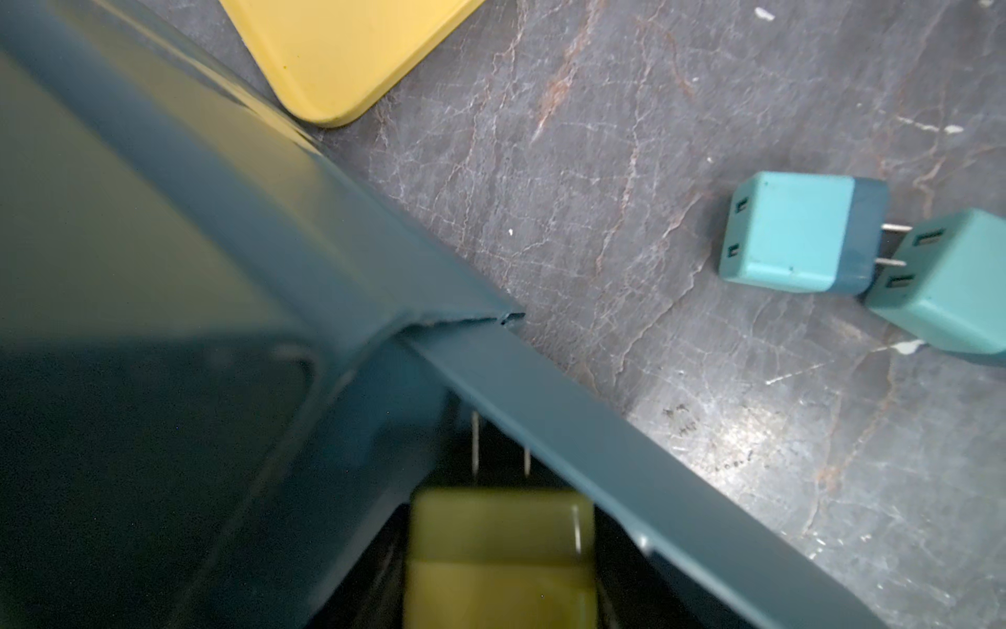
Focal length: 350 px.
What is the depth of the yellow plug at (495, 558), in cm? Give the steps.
Actual size ≈ 4.0 cm
Opposite edges: (406, 558), (594, 558)
Size in the image = 594 − 406 = 188 px
Depth = focal length × actual size / size in the image = 350 × 4.0 / 188 = 7.4 cm
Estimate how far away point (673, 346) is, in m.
0.169
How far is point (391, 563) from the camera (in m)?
0.077
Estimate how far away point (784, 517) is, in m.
0.163
